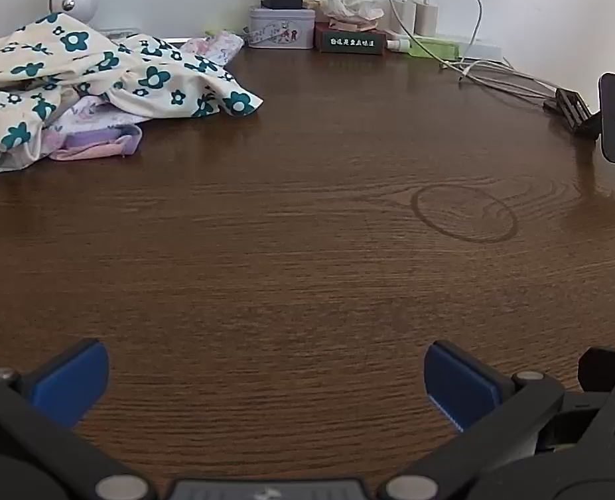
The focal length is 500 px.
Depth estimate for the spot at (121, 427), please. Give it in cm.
17.6cm

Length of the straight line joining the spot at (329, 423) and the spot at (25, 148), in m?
0.299m

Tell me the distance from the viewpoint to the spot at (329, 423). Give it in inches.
7.4in

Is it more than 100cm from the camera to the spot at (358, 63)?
No

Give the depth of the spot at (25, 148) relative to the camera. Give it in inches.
12.8in

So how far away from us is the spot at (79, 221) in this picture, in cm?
29.3cm

